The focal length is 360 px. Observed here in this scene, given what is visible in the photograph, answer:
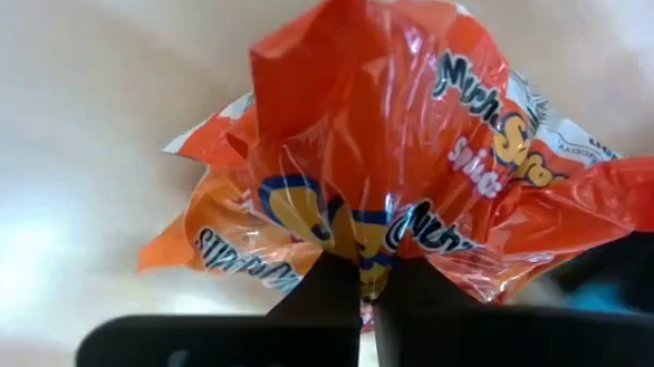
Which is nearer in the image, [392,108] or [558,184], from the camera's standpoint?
[392,108]

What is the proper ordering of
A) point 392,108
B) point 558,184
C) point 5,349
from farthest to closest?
point 5,349
point 558,184
point 392,108

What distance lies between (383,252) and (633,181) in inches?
2.60

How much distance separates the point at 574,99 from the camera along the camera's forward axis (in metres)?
0.143

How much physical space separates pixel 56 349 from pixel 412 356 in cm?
16.7

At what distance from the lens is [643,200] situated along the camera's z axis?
3.58 inches

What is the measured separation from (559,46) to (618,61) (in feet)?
0.101

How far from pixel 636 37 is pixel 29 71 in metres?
0.196

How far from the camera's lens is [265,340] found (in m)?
0.034

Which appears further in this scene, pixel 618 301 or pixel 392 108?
pixel 618 301

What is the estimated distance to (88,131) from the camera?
10.3 centimetres

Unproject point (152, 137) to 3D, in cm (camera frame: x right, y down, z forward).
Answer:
(-5.4, -1.4, 10.9)

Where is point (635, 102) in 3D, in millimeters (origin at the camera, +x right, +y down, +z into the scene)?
(129, -34, 152)

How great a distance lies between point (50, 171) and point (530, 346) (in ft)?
0.420

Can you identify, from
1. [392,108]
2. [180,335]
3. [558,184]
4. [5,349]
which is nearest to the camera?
[180,335]

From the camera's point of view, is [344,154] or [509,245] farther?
[509,245]

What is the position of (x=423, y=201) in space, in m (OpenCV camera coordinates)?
(0.021, 0.004, 0.081)

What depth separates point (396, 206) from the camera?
76mm

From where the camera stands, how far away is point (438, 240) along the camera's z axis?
86mm

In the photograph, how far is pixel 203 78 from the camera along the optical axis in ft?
0.336

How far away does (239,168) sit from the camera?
0.087 m

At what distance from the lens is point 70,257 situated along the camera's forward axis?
127 mm

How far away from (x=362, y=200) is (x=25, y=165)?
10.2cm
